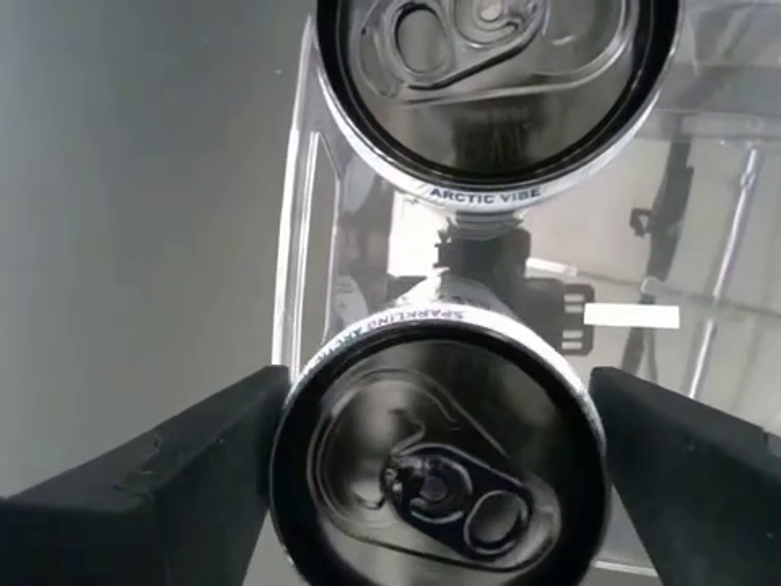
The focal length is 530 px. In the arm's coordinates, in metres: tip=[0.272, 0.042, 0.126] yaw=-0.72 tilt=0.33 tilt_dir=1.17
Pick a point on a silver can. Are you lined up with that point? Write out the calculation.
Silver can: at (436, 461)
Spot straight below the gripper: (452, 390)
Error right in the image: about -0.001 m
Error up in the image: about -0.006 m
Image right, in the arm's axes = (cos(yaw), sin(yaw)) = (cos(-0.72), sin(-0.72)) = (0.752, -0.659)
Image up, in the arm's axes = (-sin(yaw), cos(yaw)) = (0.659, 0.752)
Move = error right * image right + error up * image up = -0.001 * (0.752, -0.659) + (-0.006) * (0.659, 0.752) = (-0.005, -0.004) m
Target = tip + move = (0.272, 0.042) + (-0.005, -0.004) = (0.267, 0.038) m
Distance to move = sqrt((-0.005)^2 + (-0.004)^2) = 0.006 m
Lined up (within 0.02 m)? 0.006 < 0.02, so yes
